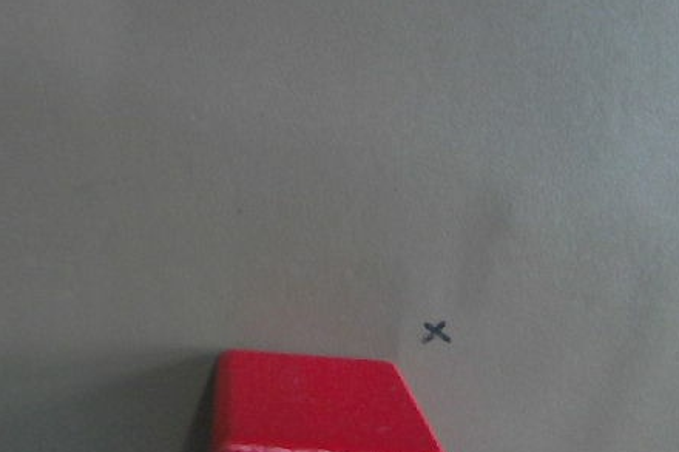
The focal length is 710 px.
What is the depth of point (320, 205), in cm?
19.4
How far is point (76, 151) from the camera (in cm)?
19.1
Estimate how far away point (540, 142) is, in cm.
19.4
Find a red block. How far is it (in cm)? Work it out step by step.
Location: (310, 426)
Opposite edges: (215, 425), (428, 425)
Span in pixels = 428 - 215 = 213 px
True span ≈ 4.9 cm
Distance = focal length × true span / span in pixels = 710 × 4.9 / 213 = 16.3 cm
